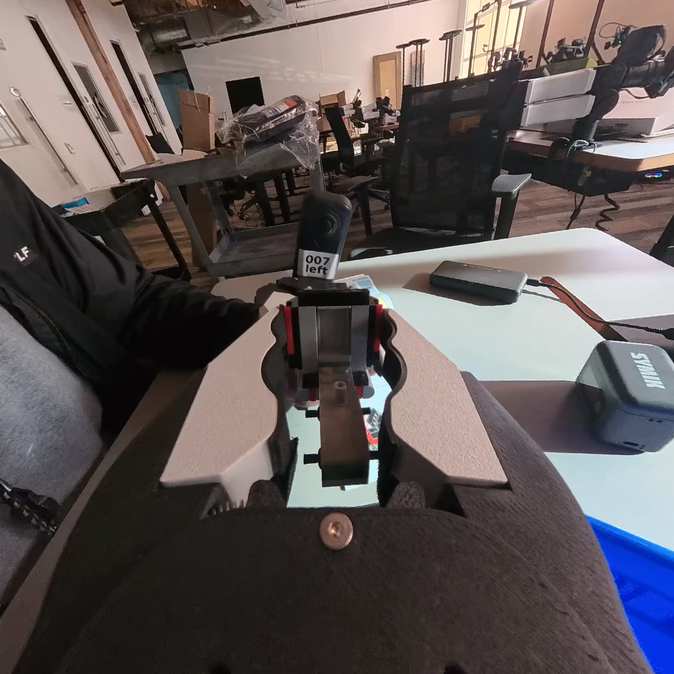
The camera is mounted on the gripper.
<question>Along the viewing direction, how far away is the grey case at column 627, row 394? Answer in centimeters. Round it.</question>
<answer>21 cm</answer>
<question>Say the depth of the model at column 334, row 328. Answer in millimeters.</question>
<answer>130 mm</answer>
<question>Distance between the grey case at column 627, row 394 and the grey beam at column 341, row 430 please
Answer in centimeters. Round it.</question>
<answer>24 cm</answer>
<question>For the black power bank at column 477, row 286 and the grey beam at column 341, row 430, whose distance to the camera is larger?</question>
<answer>the black power bank</answer>
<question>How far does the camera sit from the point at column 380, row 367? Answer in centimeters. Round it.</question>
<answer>15 cm</answer>
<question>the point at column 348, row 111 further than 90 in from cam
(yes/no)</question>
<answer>yes</answer>
